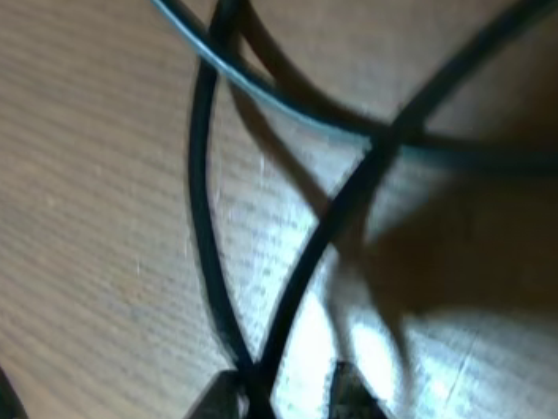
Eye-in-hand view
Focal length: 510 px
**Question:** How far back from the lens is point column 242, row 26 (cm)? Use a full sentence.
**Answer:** From the viewpoint of this photo, point column 242, row 26 is 10.4 cm away.

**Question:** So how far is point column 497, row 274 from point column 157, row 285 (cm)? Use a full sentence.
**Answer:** The estimated distance from point column 157, row 285 to point column 497, row 274 is 8.1 cm.

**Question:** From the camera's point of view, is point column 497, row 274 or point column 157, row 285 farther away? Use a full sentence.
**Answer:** Of the pair point column 157, row 285 and point column 497, row 274, the one farther out is point column 157, row 285.

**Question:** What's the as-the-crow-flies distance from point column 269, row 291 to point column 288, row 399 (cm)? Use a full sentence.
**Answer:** Point column 288, row 399 lies at a distance from point column 269, row 291 of about 2.8 cm.

